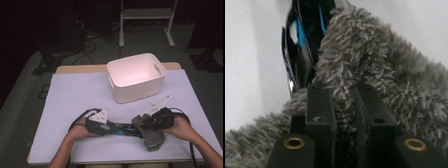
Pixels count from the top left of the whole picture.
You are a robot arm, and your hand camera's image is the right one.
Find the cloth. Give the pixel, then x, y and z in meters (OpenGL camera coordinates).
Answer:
[393, 77], at (0.025, 0.003, -0.119)

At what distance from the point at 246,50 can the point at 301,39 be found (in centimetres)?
6.4

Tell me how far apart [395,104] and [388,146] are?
1.33 inches

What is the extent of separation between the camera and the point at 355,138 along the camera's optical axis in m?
0.090

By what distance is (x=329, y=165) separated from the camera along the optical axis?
7.5 centimetres

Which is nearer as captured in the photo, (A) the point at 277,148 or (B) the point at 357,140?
(A) the point at 277,148

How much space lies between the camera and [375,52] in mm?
121

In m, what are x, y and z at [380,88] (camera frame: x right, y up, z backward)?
(0.018, -0.002, -0.111)

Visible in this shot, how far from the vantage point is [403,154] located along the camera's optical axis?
6.7cm

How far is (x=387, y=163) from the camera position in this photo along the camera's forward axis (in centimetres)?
7.5

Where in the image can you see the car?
(305, 17)

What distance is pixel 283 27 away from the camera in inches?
7.32

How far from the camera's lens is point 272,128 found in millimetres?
102

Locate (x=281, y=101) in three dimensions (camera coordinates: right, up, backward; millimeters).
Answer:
(-41, -13, -186)

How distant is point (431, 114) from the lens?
0.334ft

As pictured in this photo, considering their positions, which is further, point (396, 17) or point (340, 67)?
point (396, 17)

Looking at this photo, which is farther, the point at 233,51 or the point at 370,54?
the point at 233,51

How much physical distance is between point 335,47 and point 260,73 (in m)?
0.097
